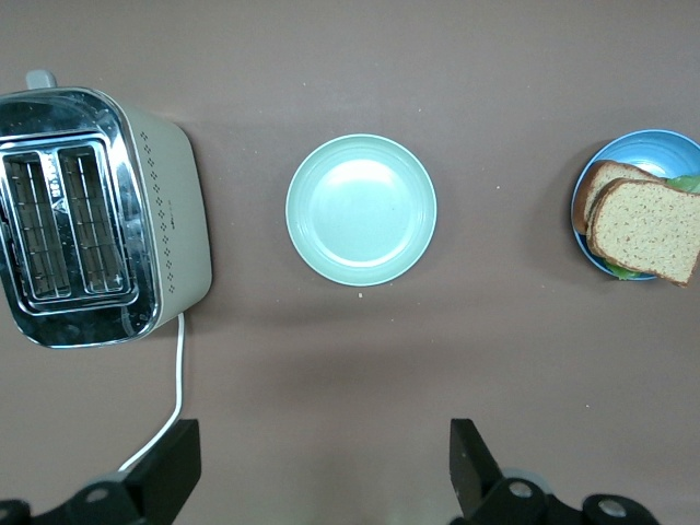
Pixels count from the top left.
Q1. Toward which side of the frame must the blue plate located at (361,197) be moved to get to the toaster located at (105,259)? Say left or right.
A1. left

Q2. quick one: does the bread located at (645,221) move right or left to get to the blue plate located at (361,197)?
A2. left

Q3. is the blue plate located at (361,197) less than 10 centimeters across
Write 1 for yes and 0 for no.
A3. 0

